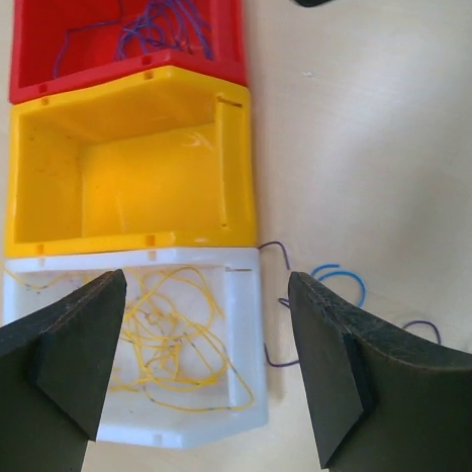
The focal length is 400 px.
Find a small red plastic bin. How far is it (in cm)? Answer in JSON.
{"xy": [69, 27], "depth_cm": 36.3}
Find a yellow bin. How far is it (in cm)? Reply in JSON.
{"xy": [131, 163], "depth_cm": 35.2}
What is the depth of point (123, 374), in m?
0.332
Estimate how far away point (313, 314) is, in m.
0.107
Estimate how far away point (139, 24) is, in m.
0.362
